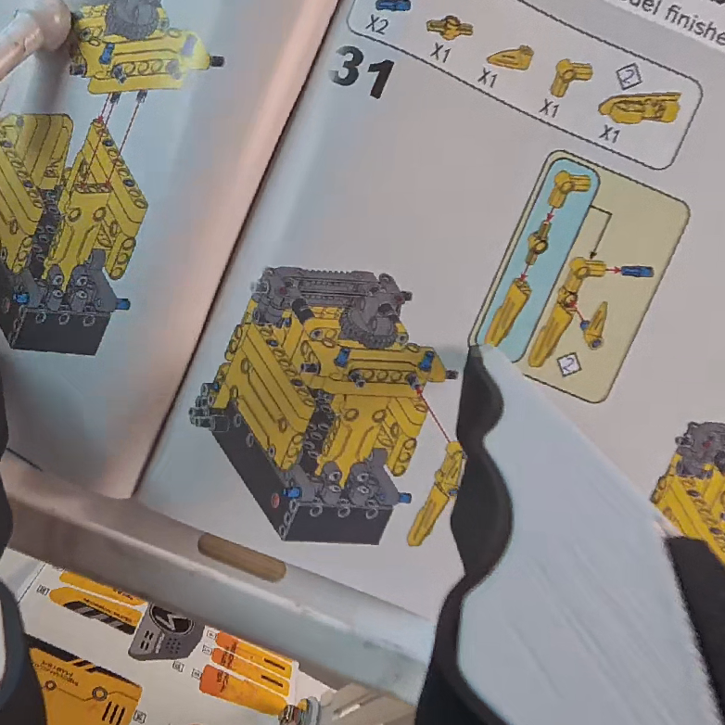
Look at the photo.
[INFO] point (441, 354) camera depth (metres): 0.152
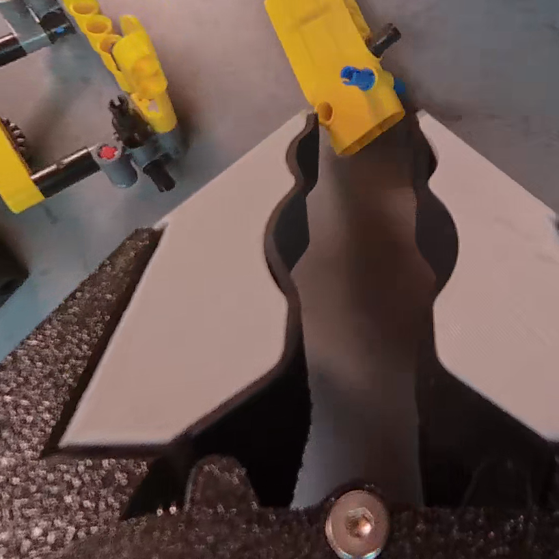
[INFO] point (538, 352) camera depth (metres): 0.072
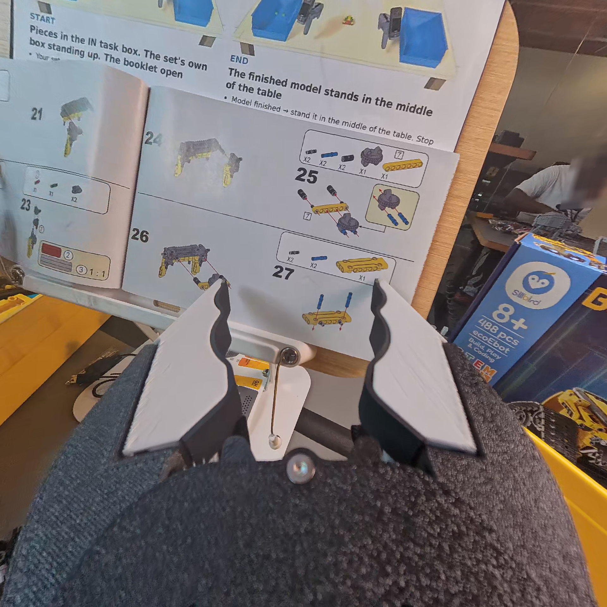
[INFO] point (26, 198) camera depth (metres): 0.169
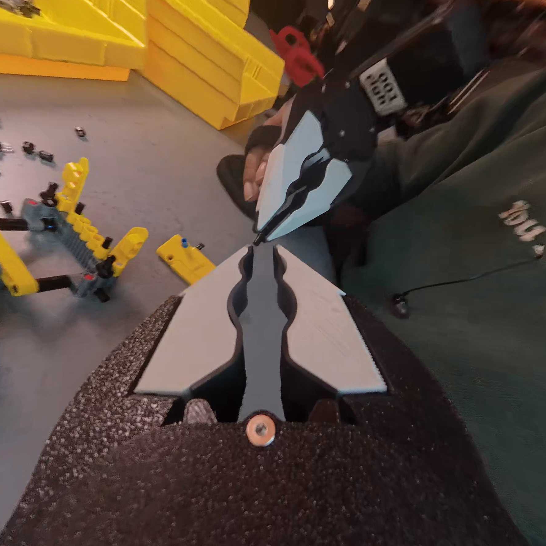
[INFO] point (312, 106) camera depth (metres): 0.191
